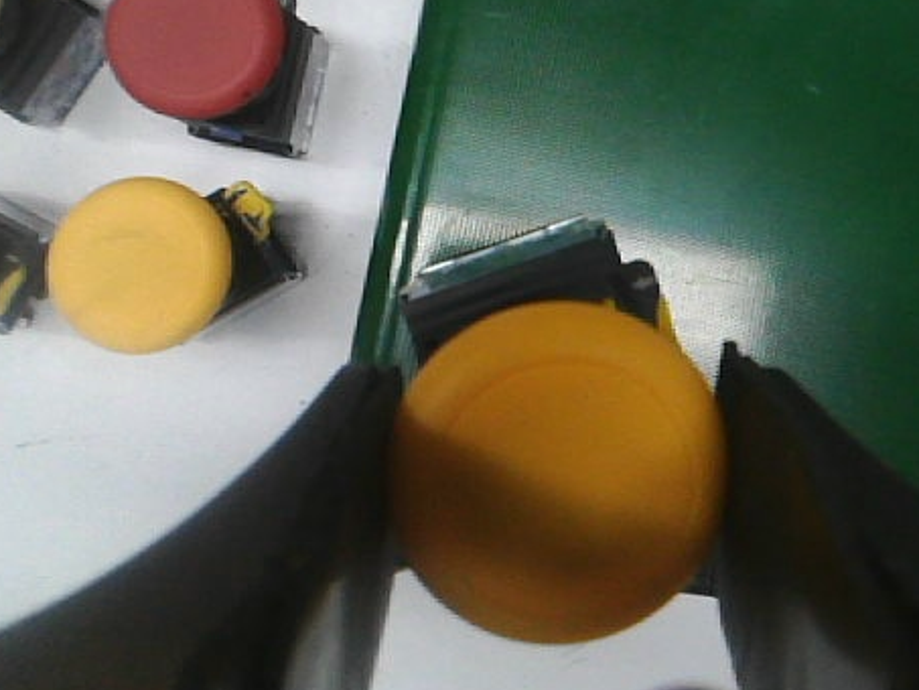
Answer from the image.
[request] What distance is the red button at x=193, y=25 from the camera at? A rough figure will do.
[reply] Somewhere near 22 centimetres.
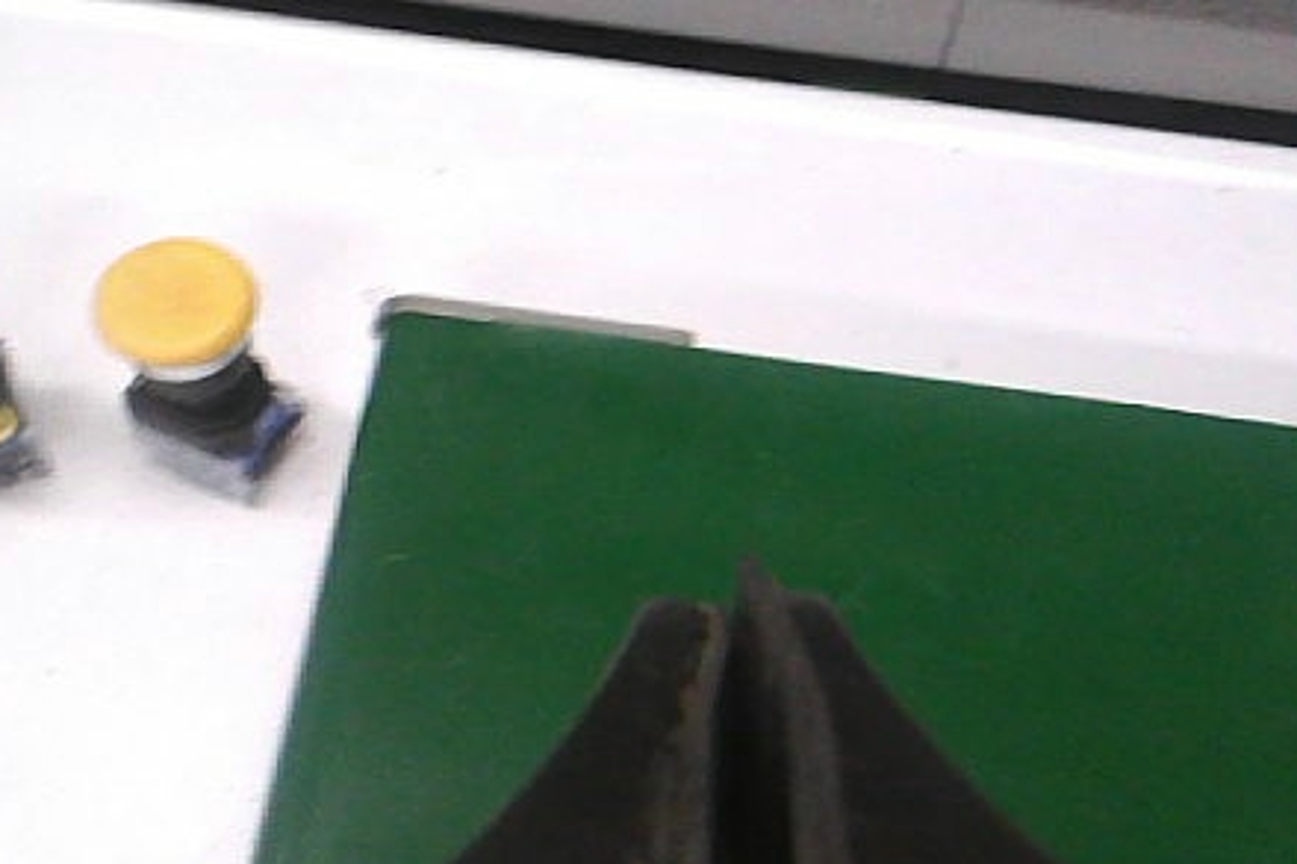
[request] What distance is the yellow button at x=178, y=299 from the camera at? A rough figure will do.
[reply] Somewhere near 35 centimetres.
